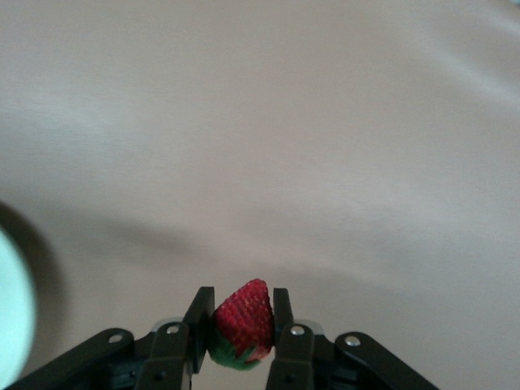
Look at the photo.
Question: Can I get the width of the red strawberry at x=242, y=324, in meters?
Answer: 0.027 m

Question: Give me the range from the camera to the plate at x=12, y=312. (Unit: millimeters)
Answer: 248 mm

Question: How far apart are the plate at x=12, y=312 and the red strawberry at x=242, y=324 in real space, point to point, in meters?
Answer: 0.229 m

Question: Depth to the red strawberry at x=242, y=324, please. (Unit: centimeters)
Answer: 12.7 cm

